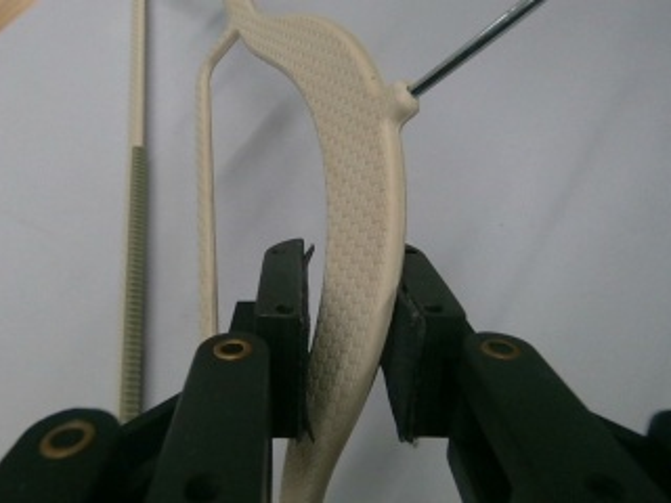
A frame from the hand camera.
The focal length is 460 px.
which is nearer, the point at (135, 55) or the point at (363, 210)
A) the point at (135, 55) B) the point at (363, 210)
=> B)
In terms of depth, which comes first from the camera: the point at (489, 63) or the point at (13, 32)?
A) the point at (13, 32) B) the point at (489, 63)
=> B)
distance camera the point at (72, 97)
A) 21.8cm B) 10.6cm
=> A)
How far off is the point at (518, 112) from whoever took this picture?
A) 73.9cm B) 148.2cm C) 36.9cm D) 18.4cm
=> D)
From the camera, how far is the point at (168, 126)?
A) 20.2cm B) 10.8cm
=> A)
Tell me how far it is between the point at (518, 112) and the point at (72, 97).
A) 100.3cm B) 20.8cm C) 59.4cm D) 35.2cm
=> B)
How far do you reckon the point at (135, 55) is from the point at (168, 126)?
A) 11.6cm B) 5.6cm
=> B)
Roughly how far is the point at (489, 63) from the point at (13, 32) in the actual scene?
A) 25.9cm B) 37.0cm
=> A)
